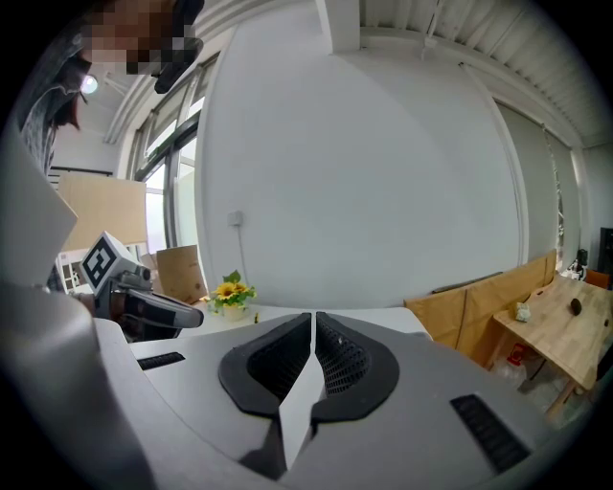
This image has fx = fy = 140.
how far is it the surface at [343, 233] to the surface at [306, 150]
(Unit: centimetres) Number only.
48.1
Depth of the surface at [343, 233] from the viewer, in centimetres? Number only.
69.0
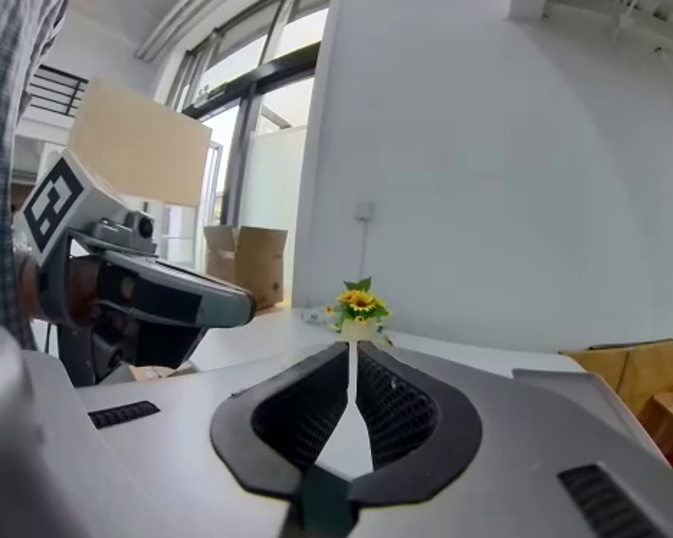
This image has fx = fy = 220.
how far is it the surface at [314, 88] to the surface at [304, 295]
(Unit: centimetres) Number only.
121.6
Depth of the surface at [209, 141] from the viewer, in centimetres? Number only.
144.6
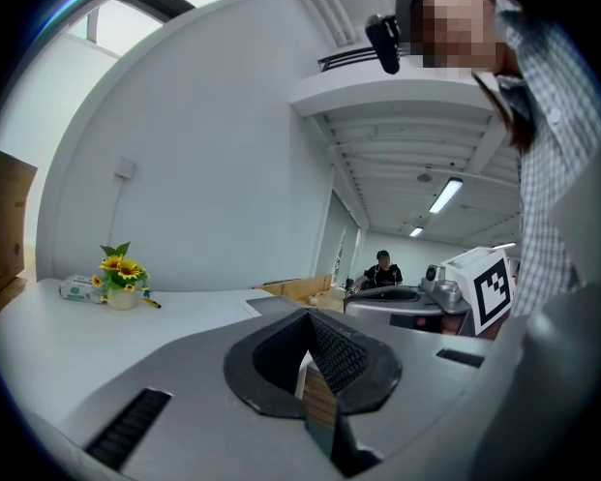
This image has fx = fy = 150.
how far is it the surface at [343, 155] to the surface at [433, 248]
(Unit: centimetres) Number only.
437.6
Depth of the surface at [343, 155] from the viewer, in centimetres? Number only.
204.0
